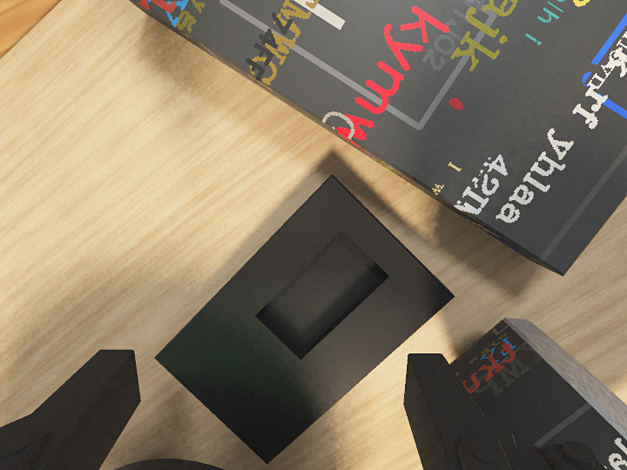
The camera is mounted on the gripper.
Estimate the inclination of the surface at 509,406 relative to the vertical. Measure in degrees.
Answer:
24 degrees
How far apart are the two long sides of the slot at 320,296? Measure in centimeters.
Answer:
2 centimeters
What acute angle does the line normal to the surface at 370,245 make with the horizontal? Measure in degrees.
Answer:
90 degrees
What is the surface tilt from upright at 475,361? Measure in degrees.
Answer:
5 degrees
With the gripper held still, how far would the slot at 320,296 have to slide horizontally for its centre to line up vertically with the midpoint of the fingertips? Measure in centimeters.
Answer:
1 centimeter
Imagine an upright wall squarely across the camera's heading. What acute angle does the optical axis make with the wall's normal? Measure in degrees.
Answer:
80 degrees
